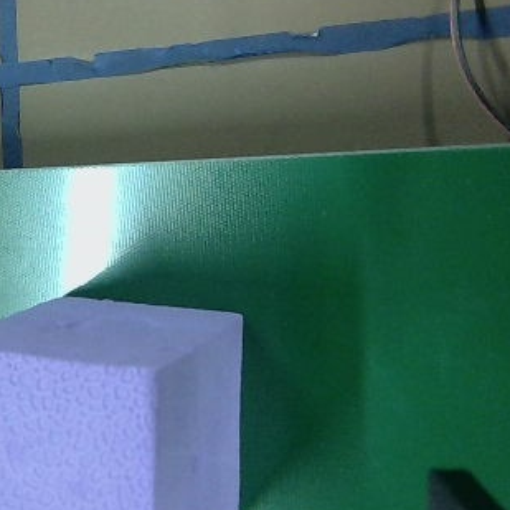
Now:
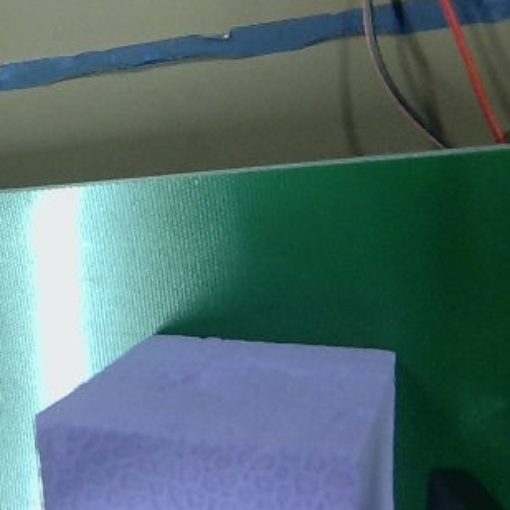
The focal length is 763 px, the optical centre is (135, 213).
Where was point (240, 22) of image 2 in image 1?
[329, 21]
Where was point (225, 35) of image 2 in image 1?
[314, 33]
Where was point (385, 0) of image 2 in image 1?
[470, 7]
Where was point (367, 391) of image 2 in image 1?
moved
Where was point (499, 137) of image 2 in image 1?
out of view
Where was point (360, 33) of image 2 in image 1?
[445, 37]
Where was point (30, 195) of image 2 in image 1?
[137, 169]
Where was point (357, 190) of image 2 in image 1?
[449, 174]
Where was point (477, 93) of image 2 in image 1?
out of view
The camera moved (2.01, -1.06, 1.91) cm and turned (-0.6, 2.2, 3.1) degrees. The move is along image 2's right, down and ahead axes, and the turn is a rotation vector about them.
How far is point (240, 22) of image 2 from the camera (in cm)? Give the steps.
In image 1: (329, 21)
Lens distortion: small
Corrected for the turn = (329, 21) rotated by (0.6, -2.2, -3.1) degrees = (288, 5)
Shift in x = 288 - 240 = 48 px
Pixels from centre = 288 - 135 = 153 px
Depth = (focal length · move right - pixels from centre · move ahead) / shift = (763 · 2.01 - 153 · 1.91) / 48 = (1533.63 - 292.23) / 48 = 1241.4 / 48 = 25.9 cm
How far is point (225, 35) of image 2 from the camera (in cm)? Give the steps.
In image 1: (314, 33)
Lens distortion: small
Corrected for the turn = (314, 33) rotated by (0.6, -2.2, -3.1) degrees = (274, 17)
Shift in x = 274 - 225 = 49 px
Pixels from centre = 274 - 135 = 139 px
Depth = (focal length · move right - pixels from centre · move ahead) / shift = (763 · 2.01 - 139 · 1.91) / 49 = (1533.63 - 265.49) / 49 = 1268.14 / 49 = 25.9 cm
